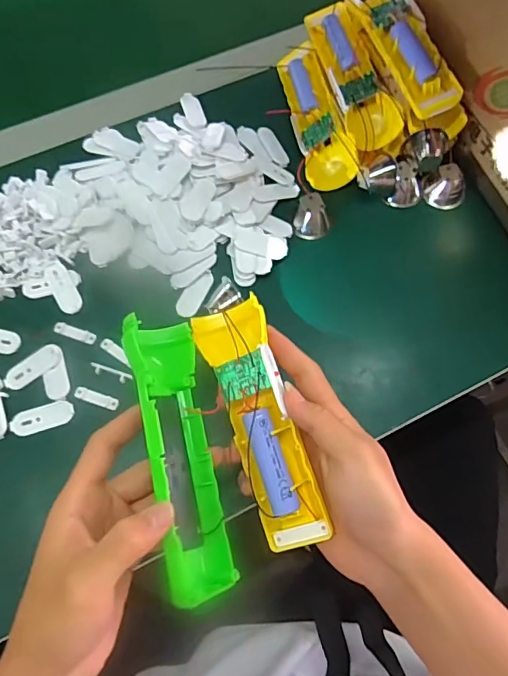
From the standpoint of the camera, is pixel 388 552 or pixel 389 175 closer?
pixel 388 552

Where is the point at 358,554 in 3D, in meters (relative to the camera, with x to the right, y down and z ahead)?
(0.063, 0.132, 0.295)

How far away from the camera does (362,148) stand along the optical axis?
45.6 centimetres

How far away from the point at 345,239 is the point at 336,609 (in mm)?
356

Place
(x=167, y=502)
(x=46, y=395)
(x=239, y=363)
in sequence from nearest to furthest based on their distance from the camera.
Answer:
(x=167, y=502), (x=239, y=363), (x=46, y=395)

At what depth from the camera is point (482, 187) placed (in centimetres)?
47.6

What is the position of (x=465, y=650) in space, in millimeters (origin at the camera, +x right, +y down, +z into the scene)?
(124, 183, 284)

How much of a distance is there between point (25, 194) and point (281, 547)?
1.268 ft

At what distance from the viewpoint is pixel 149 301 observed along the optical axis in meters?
0.436

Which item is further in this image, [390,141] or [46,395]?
[390,141]

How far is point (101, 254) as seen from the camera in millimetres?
451

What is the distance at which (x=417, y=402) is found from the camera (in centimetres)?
41.6

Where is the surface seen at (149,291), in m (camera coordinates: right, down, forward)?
(-0.095, -0.042, 0.439)

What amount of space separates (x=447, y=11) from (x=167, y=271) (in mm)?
342

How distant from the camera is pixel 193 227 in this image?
446mm

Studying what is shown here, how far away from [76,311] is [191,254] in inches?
4.55

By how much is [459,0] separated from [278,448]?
41.2cm

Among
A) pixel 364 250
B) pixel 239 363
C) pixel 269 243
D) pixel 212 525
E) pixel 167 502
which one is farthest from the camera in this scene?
pixel 364 250

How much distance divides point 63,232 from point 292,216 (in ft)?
0.704

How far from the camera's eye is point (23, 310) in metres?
0.432

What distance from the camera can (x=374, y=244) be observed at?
1.632 feet

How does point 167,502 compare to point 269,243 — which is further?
point 269,243

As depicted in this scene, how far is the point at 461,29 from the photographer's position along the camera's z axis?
16.85 inches
